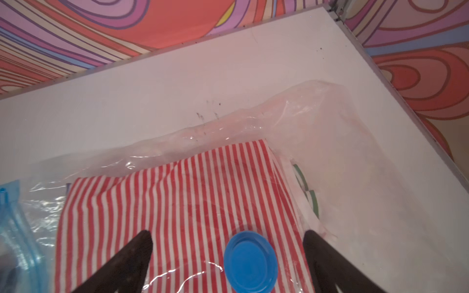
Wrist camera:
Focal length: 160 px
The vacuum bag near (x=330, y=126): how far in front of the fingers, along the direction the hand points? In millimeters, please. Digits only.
183
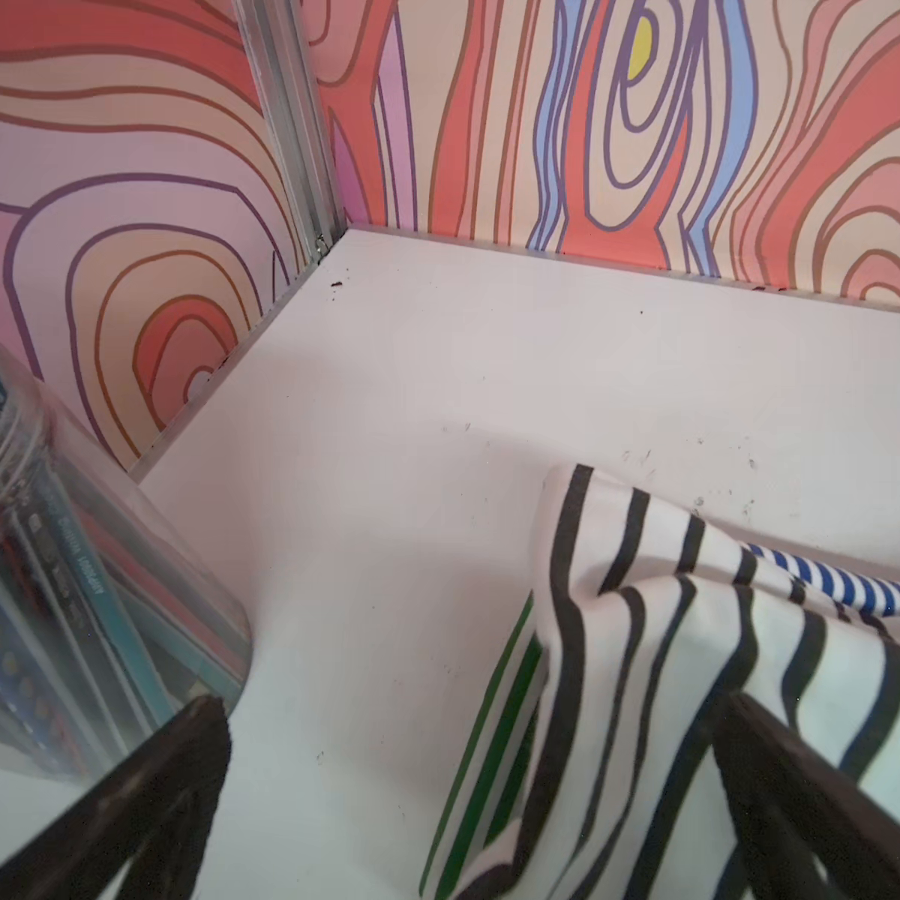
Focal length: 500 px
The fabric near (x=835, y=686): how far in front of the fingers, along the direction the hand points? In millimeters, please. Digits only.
18
